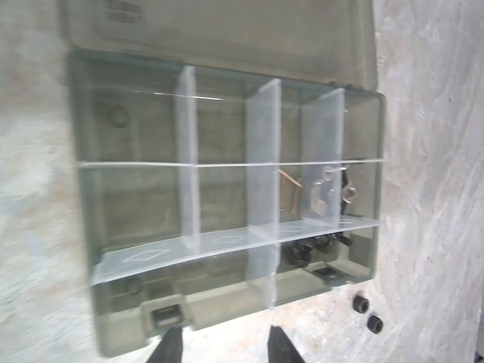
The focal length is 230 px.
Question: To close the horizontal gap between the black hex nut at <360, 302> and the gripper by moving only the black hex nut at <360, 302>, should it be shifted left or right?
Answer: Left

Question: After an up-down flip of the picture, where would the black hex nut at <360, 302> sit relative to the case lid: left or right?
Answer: Right

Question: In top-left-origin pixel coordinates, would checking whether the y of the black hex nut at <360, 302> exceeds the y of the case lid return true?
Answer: Yes

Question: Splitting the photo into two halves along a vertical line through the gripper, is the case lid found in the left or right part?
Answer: Right

